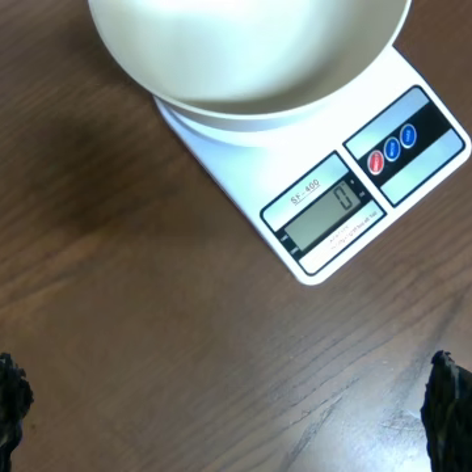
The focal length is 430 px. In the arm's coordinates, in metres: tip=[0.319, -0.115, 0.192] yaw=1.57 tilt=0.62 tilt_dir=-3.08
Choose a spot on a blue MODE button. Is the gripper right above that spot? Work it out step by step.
Blue MODE button: pixel (407, 131)
Going straight down, the gripper lands at: (241, 331)
Error right in the picture ≈ 0.113 m
Error up in the picture ≈ 0.135 m
Picture right, in the arm's axes = (cos(yaw), sin(yaw)) = (cos(1.57), sin(1.57)) = (0.001, 1.000)
Picture up, in the arm's axes = (-sin(yaw), cos(yaw)) = (-1.000, 0.001)
Move = error right × picture right + error up × picture up = 0.113 × (0.001, 1.000) + 0.135 × (-1.000, 0.001) = (-0.135, 0.113) m
Goal = tip + move = (0.319, -0.115) + (-0.135, 0.113) = (0.184, -0.002) m
Length of the move = √((-0.135)² + 0.113²) = 0.176 m
Lined up (within 0.02 m)? 0.176 ≥ 0.02, so no
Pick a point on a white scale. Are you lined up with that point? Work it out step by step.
White scale: pixel (323, 177)
Going straight down, the gripper lands at: (241, 331)
Error right in the picture ≈ 0.055 m
Error up in the picture ≈ 0.103 m
Picture right, in the arm's axes = (cos(yaw), sin(yaw)) = (cos(1.57), sin(1.57)) = (0.001, 1.000)
Picture up, in the arm's axes = (-sin(yaw), cos(yaw)) = (-1.000, 0.001)
Move = error right × picture right + error up × picture up = 0.055 × (0.001, 1.000) + 0.103 × (-1.000, 0.001) = (-0.103, 0.055) m
Goal = tip + move = (0.319, -0.115) + (-0.103, 0.055) = (0.216, -0.060) m
Length of the move = √((-0.103)² + 0.055²) = 0.117 m
Lined up (within 0.02 m)? 0.117 ≥ 0.02, so no
